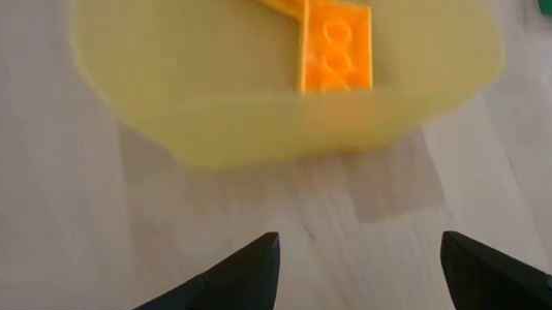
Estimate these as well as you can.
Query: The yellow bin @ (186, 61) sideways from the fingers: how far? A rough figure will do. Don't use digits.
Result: Left by eight centimetres
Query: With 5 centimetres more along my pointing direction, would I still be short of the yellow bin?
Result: Yes
